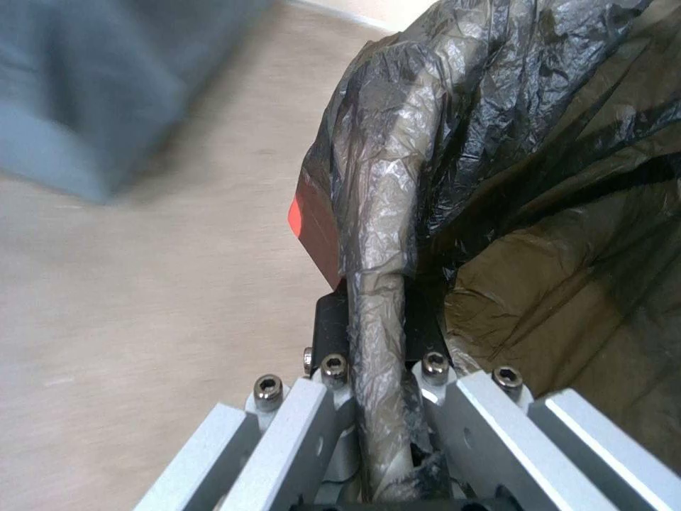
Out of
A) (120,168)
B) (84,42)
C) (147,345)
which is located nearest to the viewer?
(84,42)

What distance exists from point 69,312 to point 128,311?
0.078 meters

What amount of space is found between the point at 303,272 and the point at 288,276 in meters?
0.026

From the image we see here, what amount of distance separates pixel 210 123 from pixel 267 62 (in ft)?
0.778

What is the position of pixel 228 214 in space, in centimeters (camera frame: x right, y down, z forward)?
(-19.6, -5.9, 61.3)

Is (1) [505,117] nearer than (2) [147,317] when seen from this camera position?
Yes

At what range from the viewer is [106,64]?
41.9 centimetres

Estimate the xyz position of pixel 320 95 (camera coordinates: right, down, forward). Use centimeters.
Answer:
(-4.6, -29.5, 83.7)

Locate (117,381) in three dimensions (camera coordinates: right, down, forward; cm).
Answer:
(-28.8, 11.8, 44.6)

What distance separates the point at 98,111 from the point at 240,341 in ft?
0.952

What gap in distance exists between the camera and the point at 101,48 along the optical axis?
0.409 m

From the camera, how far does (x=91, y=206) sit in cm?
58.2

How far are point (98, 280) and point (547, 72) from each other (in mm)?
589

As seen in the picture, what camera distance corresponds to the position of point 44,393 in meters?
0.428

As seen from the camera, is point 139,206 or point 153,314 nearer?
point 153,314

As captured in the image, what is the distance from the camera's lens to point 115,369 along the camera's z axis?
0.453 meters

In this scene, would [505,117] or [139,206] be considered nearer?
[505,117]

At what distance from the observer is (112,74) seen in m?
0.428

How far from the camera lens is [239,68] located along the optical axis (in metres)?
0.850

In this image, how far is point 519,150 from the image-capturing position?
14.4 cm

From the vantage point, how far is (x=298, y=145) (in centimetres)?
73.1

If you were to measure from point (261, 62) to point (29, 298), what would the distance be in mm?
617

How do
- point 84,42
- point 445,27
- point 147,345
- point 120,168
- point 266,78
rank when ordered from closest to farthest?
1. point 445,27
2. point 84,42
3. point 147,345
4. point 120,168
5. point 266,78
